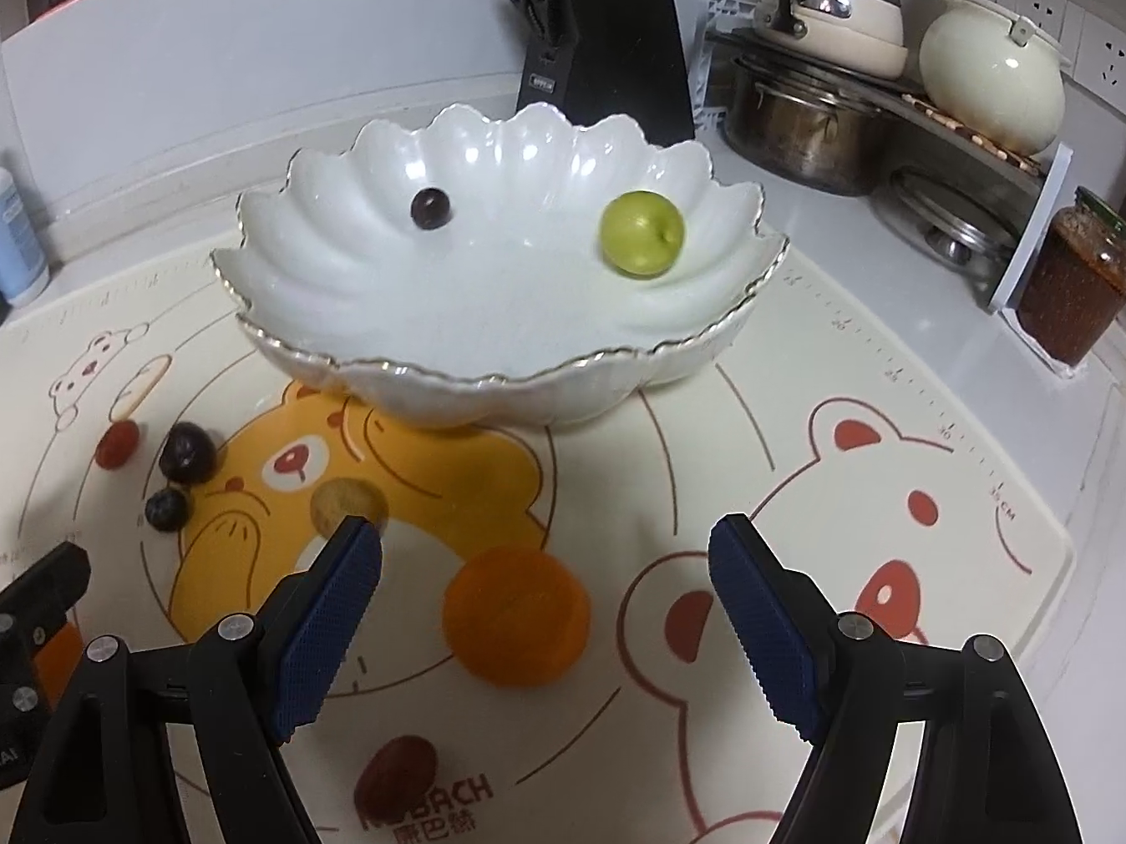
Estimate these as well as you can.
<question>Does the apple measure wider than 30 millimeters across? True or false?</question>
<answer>True.</answer>
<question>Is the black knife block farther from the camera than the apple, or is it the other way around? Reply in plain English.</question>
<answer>Of the two, the black knife block and the apple, the farther is the black knife block.</answer>
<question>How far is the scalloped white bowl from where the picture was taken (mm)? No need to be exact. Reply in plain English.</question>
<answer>From the lens, the scalloped white bowl is about 271 millimeters away.</answer>
